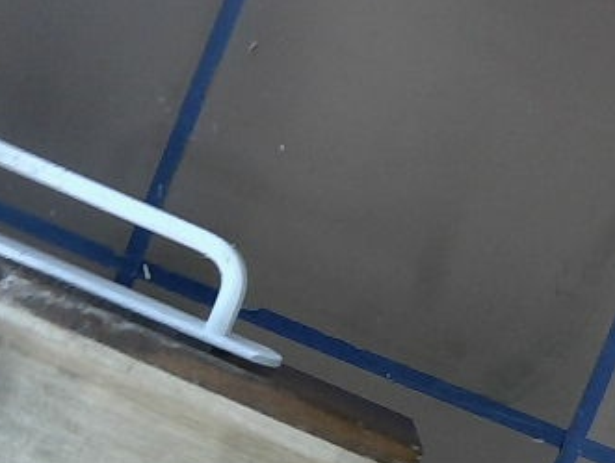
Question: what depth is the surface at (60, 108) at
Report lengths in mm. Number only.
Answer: 453

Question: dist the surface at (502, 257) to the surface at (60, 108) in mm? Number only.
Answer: 237

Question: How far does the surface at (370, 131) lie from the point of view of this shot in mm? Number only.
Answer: 435

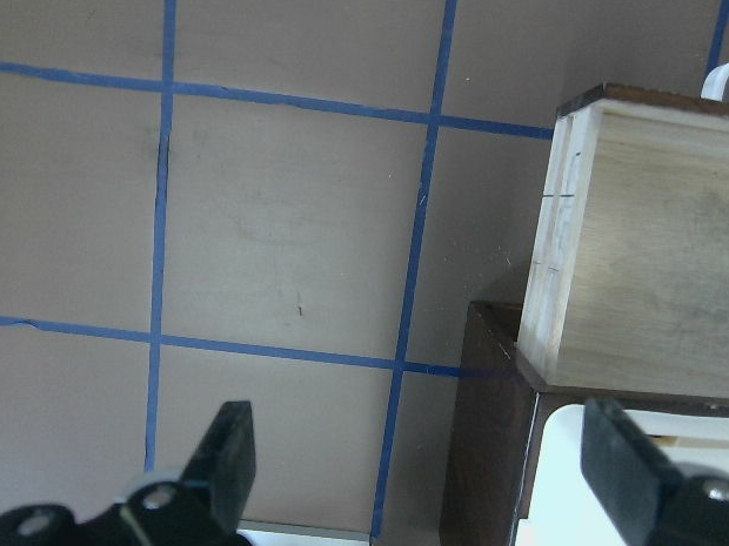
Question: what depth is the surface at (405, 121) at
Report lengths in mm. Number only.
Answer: 493

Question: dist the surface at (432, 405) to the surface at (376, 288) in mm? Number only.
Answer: 133

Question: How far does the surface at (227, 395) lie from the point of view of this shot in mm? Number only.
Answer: 548

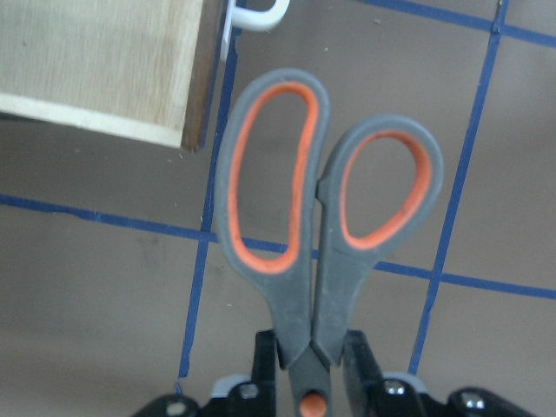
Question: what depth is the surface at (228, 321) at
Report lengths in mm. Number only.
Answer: 414

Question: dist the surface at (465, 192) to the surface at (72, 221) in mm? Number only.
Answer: 386

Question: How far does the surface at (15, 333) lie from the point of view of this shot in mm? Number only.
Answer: 409

